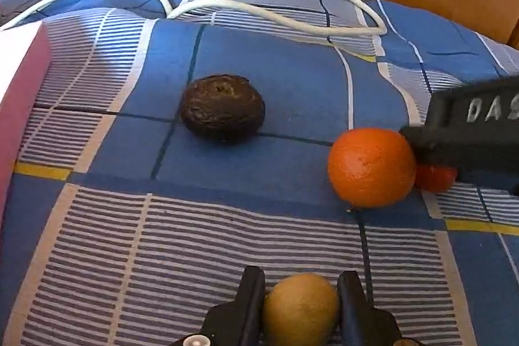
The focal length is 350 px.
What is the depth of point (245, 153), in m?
0.163
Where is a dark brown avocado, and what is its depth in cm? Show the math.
Pixel: (223, 109)
Endpoints: (180, 101), (264, 113)
Size in the image = sqrt((264 - 180)**2 + (113 - 101)**2) = 85 px
True size ~ 4.1 cm
Depth = focal length * true size / size in the image = 350 * 4.1 / 85 = 16.9 cm
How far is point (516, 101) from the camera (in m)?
0.066
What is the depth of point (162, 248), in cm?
12.1
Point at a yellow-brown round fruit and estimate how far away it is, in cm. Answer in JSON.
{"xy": [302, 306], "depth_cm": 10.0}
